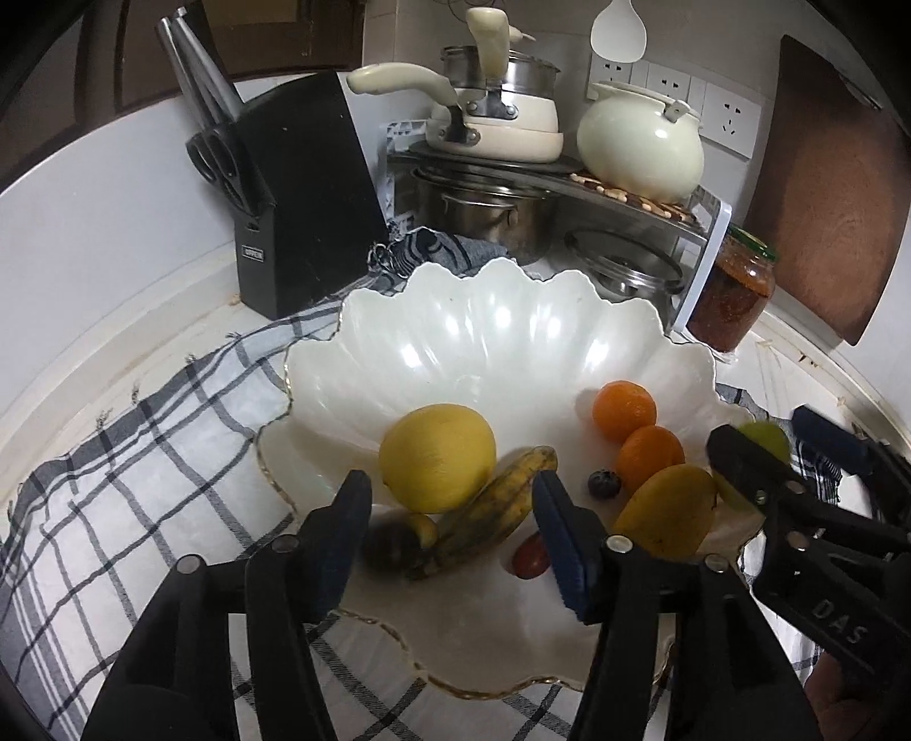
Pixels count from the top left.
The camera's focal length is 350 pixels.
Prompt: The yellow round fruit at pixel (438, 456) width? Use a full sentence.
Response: The yellow round fruit at pixel (438, 456) is roughly 5.8 centimeters across.

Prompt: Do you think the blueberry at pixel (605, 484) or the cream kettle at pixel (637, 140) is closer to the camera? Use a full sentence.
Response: Of the two, the blueberry at pixel (605, 484) and the cream kettle at pixel (637, 140), the one nearest the camera is the blueberry.

